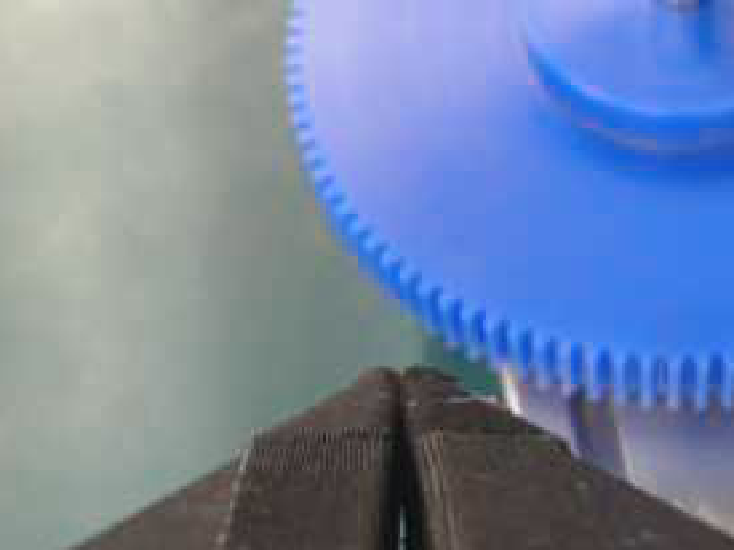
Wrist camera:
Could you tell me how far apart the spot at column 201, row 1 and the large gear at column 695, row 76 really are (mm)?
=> ~148 millimeters.
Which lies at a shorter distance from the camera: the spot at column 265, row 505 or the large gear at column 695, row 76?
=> The spot at column 265, row 505.
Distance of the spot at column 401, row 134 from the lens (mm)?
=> ~311 millimeters.
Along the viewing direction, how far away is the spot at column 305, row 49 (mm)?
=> ~323 millimeters.
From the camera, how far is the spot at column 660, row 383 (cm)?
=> ~28.8 centimeters.
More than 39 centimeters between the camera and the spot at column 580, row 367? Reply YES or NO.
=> NO.
